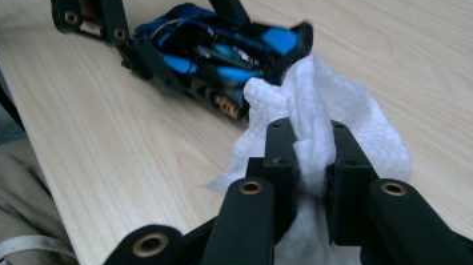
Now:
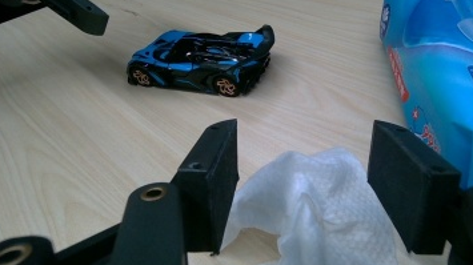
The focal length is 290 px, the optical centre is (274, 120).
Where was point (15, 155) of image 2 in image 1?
[113, 90]
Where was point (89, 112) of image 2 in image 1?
hidden
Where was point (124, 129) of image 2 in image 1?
hidden
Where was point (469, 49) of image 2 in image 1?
out of view
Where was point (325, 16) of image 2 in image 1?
out of view
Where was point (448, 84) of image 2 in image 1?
out of view
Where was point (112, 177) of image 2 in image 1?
[222, 133]
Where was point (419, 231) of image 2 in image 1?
on the gripper
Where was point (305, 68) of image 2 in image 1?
[426, 43]
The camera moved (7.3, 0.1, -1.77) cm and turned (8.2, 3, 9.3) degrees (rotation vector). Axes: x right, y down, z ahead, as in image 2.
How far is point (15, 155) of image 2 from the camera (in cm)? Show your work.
In image 1: (113, 90)
Lens distortion: small
Without the rotation = (113, 90) rotated by (-8.2, -3, -9.3) degrees = (93, 160)
Shift in x = 93 − 15 = 78 px
Pixels from centre = 93 − 274 = -181 px
Depth = (focal length × move right − pixels from centre × move ahead) ÷ shift = (290 × 7.3 − (-181) × (-1.77)) ÷ 78 = (2117 − 320.37) ÷ 78 = 1796.63 ÷ 78 = 23.0 cm
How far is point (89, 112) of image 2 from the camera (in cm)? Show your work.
In image 1: hidden, so can't triangulate
Estimated depth ≈ 25.6 cm
